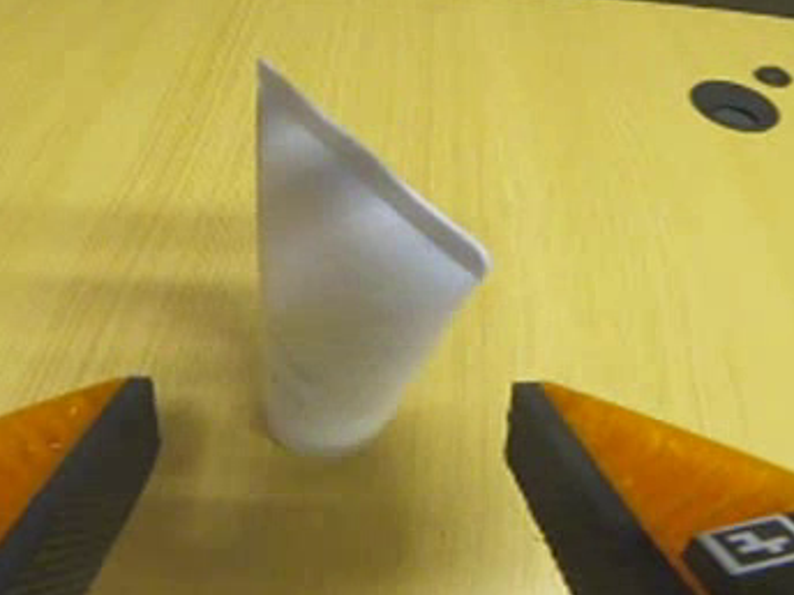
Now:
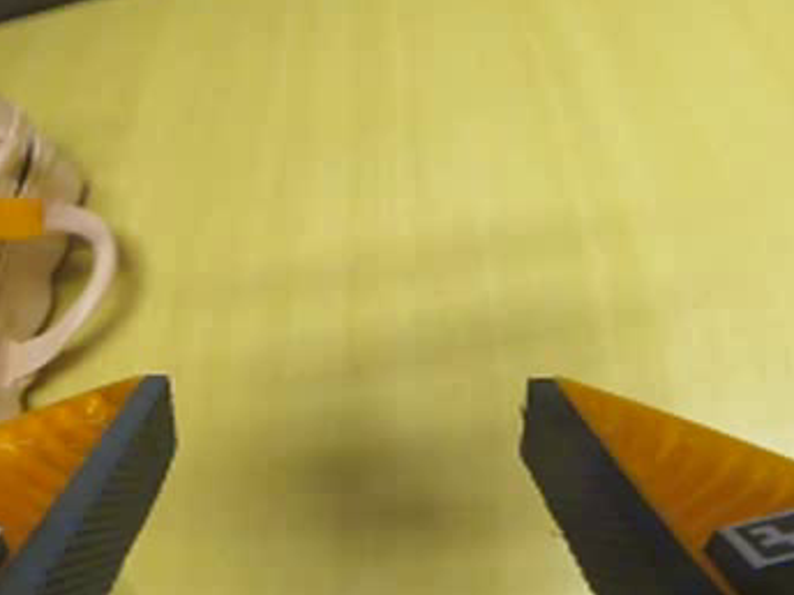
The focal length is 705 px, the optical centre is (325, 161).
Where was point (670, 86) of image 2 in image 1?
[690, 360]
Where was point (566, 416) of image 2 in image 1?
on the gripper
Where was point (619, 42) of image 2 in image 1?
[618, 252]
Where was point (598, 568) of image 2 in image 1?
on the gripper
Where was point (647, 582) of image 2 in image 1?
on the gripper
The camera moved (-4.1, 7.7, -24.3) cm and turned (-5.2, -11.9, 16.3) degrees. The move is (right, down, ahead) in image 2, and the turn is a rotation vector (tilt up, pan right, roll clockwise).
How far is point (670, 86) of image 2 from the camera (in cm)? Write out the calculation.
Match in image 1: (690, 360)
Lens distortion: too large to triangulate
Depth: about 44.1 cm
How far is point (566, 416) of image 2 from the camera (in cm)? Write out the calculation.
Match in image 1: it moves with the camera, so can't triangulate
Depth: about 12.8 cm
